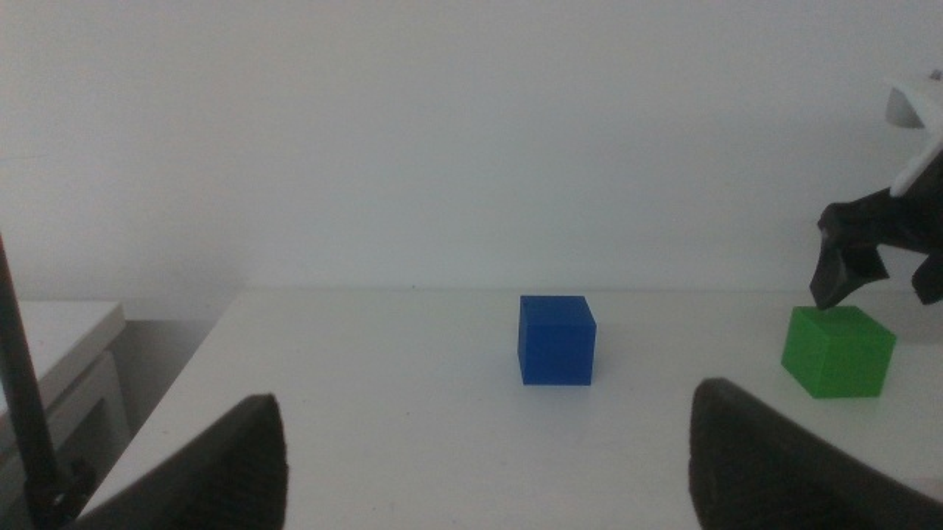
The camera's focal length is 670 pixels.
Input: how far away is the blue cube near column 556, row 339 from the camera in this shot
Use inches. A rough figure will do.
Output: around 19 in
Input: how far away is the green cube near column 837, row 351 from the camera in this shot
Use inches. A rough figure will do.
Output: around 18 in
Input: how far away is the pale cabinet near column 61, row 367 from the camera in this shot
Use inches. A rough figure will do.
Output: around 22 in
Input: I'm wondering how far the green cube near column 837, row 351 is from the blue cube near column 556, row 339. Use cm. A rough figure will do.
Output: around 20 cm
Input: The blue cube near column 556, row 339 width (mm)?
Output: around 54 mm
